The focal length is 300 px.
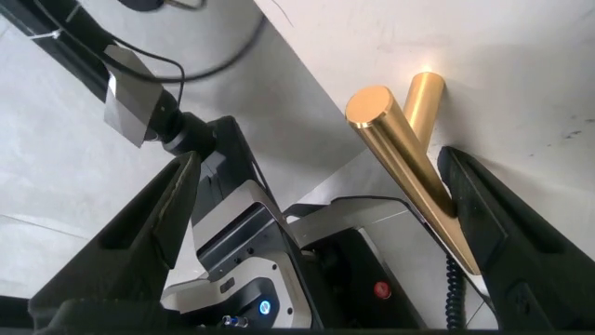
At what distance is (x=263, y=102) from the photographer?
746mm

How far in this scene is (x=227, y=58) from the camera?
65.4 cm

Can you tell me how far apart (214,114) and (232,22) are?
0.222 metres

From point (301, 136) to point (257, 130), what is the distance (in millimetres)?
125

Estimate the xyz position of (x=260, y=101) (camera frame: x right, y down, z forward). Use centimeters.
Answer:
(-8.8, -15.9, 74.3)

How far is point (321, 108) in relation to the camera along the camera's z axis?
786mm

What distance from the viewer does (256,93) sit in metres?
0.725

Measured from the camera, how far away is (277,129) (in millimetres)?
807

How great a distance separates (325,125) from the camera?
824mm

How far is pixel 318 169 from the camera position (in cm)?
93.5

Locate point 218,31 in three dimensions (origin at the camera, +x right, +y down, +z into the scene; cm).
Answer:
(-15.9, -27.7, 61.5)

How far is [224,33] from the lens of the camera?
2.037ft

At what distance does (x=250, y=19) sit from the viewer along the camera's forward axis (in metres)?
0.611

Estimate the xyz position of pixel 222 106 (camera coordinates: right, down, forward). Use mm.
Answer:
(-179, -146, 730)
